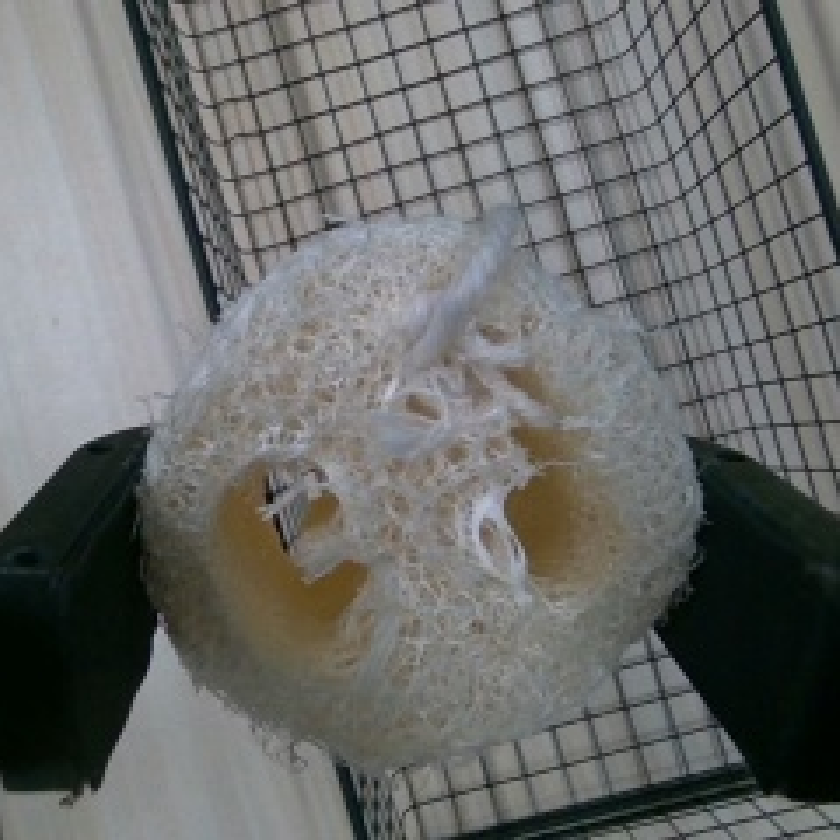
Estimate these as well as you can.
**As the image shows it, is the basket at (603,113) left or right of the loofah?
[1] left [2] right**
2

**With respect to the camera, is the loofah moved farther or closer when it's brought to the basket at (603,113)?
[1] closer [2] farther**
2

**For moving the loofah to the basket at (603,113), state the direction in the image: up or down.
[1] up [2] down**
1

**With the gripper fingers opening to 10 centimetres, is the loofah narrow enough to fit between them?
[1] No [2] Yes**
2

